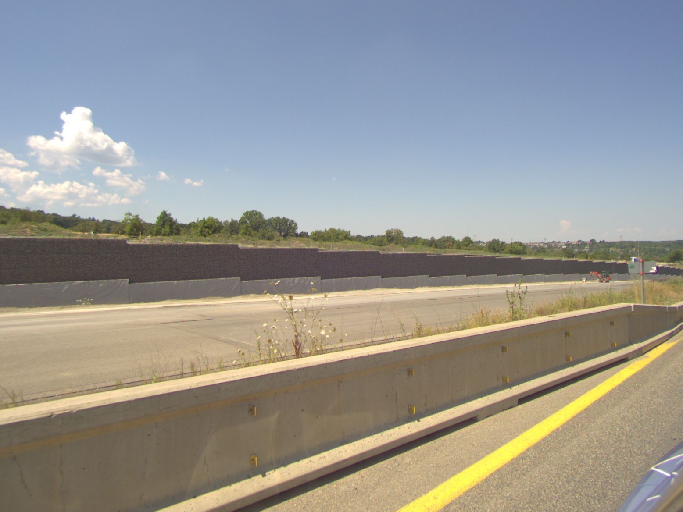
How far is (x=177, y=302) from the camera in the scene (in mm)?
31462

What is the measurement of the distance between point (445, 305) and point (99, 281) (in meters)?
25.3

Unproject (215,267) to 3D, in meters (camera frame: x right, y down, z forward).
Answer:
(-11.26, 0.98, 38.14)

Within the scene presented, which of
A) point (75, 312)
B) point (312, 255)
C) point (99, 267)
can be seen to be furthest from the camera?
point (312, 255)

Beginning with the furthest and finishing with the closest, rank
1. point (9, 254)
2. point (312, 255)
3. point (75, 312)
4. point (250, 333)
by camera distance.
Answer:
point (312, 255), point (9, 254), point (75, 312), point (250, 333)

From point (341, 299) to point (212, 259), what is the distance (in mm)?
12053

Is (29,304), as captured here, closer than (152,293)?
Yes

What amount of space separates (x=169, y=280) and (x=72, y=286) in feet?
23.6

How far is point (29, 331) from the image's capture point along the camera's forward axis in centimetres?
1768

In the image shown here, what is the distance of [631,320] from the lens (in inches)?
282

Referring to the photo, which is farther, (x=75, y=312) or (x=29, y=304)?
(x=29, y=304)

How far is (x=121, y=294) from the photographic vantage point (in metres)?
32.3

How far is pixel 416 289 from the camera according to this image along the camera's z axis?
51.2 meters

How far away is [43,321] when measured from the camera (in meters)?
20.9

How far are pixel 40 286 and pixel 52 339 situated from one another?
53.0 ft

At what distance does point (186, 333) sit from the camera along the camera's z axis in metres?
17.6

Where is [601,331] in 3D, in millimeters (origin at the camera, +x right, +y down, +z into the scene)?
(3629, 1016, 6340)

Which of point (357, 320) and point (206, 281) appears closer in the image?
point (357, 320)

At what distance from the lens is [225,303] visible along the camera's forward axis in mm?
32050

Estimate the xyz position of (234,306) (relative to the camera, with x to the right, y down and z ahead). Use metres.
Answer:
(-7.19, 3.30, 29.02)

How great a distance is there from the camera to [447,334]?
13796 mm

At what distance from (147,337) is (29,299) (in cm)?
1799

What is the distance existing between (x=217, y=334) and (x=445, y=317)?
12.5 metres
